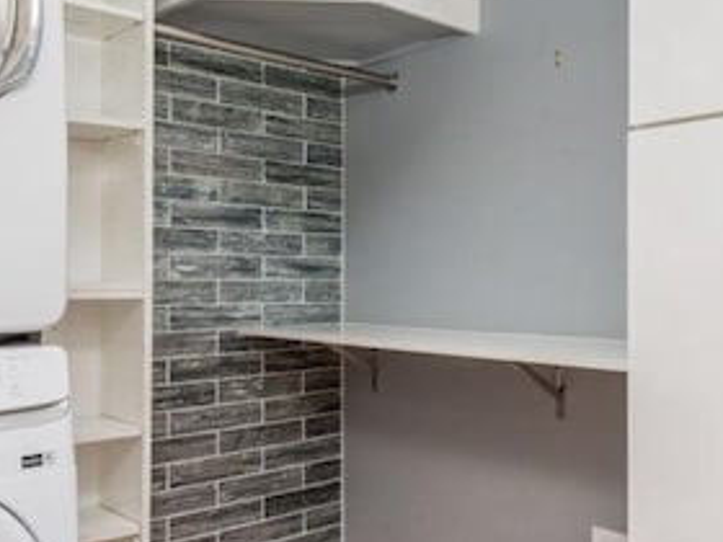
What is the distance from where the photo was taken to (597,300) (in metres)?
2.06

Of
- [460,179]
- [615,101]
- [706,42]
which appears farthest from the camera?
[460,179]

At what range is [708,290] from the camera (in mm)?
1348

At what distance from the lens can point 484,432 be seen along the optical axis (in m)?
2.37

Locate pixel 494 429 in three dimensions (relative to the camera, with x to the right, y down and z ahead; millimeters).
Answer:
(382, 450, 2337)

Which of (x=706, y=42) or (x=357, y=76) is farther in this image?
(x=357, y=76)

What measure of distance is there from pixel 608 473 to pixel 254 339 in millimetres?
1206

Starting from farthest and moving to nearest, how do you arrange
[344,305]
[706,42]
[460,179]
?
1. [344,305]
2. [460,179]
3. [706,42]

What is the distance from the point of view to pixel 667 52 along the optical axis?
1.42 m

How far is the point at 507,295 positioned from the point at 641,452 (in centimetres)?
90

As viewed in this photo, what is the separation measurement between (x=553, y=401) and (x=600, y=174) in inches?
23.9

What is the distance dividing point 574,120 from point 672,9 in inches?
27.9

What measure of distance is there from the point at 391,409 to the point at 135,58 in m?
1.26

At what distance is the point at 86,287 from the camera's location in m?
2.04

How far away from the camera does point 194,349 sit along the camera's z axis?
2.60 metres

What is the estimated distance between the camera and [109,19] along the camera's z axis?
85.3 inches

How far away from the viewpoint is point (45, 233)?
153 cm

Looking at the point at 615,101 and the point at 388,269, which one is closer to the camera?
the point at 615,101

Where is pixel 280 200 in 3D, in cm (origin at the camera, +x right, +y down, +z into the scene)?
(-24, -23, 278)

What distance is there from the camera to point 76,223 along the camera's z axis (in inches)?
90.9

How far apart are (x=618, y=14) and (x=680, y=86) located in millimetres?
672

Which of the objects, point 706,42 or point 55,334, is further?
point 55,334

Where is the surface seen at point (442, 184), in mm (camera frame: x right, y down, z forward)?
(256, -261, 2535)
